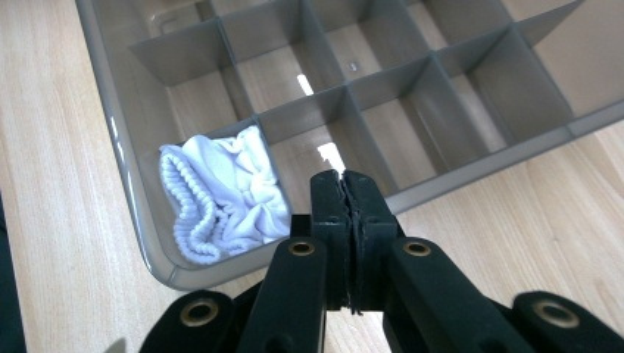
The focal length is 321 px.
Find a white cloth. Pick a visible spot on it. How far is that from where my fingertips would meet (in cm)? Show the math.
Where the fingertips would meet: at (336, 194), depth ≈ 11.2 cm
White cloth: at (221, 194), depth ≈ 17.9 cm
Ahead = object depth - fingertip depth = 17.9 - 11.2 = 6.7 cm
Right of the fingertips ≈ -5.9 cm
Down from the fingertips ≈ 0.4 cm
Total distance = √(ahead² + right² + down²) = √(6.7² + (-5.9)² + 0.4²) = 8.9 cm
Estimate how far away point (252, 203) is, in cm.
18.6
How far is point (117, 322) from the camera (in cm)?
20.7
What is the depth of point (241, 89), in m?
0.251
